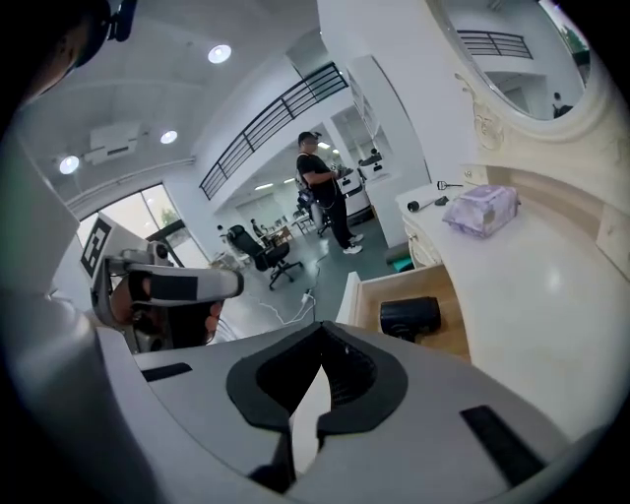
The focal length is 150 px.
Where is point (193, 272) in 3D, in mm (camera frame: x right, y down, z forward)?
(-96, 16, 93)

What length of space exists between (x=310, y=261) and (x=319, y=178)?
137.7cm

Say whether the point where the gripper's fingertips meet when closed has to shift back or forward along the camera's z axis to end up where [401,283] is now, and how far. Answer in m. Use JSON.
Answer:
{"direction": "forward", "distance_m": 0.226}

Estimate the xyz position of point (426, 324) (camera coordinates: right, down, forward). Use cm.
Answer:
(20.1, 13.9, 22.8)

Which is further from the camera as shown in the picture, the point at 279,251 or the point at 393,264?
the point at 279,251

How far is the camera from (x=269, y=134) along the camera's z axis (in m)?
3.169

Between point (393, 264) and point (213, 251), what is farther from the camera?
point (213, 251)

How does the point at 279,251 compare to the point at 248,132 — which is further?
the point at 248,132

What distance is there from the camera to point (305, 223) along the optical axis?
13.355ft

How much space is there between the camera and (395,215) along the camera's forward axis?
1.334 m

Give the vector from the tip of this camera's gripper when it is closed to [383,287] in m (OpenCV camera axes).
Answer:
(0.168, 0.041, 0.247)

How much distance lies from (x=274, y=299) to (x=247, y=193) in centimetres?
417.7

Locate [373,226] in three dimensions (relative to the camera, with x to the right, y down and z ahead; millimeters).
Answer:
(908, -401, 2411)

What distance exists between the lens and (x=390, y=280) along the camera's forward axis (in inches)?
13.36

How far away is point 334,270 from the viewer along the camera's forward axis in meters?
1.914

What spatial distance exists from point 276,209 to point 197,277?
5.199m

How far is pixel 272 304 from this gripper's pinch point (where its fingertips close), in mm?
2016

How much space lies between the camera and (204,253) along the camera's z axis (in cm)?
404.6

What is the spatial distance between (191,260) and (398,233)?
17.898ft

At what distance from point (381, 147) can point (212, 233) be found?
509.2 cm

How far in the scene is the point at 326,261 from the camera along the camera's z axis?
221.9 cm

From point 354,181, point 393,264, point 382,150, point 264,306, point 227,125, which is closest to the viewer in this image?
point 393,264

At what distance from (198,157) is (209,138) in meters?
0.828

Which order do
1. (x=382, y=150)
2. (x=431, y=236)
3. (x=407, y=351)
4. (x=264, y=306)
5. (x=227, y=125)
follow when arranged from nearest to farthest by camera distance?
(x=407, y=351)
(x=431, y=236)
(x=382, y=150)
(x=264, y=306)
(x=227, y=125)

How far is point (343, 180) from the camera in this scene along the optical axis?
2.560 meters

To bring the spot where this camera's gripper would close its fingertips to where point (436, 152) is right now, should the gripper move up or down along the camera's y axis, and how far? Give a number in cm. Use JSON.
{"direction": "up", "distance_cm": 74.7}

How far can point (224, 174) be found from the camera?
151.07 inches
